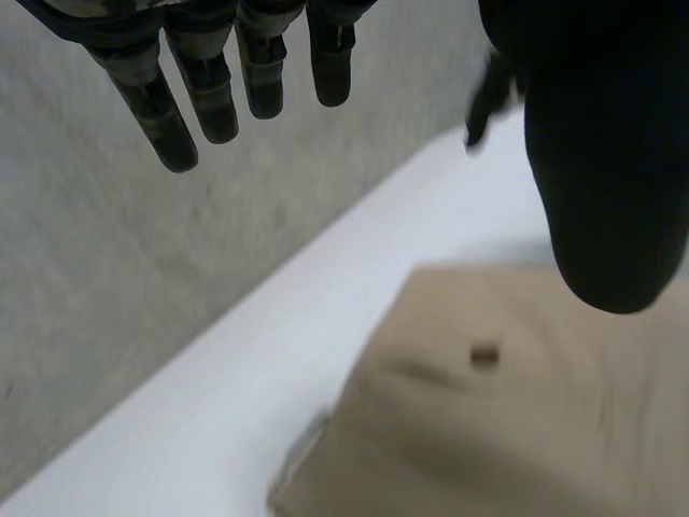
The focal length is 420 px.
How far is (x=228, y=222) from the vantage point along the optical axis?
0.65 metres

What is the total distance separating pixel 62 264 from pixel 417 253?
43.4 cm

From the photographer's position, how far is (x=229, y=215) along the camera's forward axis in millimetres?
649

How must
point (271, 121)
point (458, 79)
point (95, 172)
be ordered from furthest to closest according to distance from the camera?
point (458, 79) → point (271, 121) → point (95, 172)

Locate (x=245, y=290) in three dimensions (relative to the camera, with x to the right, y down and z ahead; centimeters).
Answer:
(-15.8, 4.4, 67.0)

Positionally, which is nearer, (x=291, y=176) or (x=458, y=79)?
(x=291, y=176)

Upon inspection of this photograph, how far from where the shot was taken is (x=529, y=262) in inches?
14.41

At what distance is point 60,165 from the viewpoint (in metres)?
0.52

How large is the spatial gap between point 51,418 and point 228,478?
0.33 m

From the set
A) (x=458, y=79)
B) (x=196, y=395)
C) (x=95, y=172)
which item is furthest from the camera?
(x=458, y=79)

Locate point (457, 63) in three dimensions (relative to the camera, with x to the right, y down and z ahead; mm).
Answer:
(256, -458, 966)

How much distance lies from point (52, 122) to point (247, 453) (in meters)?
0.46

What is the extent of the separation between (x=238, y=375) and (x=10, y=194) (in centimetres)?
34.1

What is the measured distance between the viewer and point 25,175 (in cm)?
49.6

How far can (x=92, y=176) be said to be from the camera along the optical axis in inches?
21.13

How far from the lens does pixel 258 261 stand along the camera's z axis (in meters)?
0.68

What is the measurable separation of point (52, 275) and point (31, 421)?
0.18 meters

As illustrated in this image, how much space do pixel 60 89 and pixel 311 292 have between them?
396 mm

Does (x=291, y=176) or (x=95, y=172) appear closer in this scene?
(x=95, y=172)

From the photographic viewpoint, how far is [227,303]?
65.2cm

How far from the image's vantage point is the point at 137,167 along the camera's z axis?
568mm

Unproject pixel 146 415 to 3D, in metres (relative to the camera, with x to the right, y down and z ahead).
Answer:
(-0.233, 0.179, 0.491)

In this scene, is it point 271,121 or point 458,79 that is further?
point 458,79
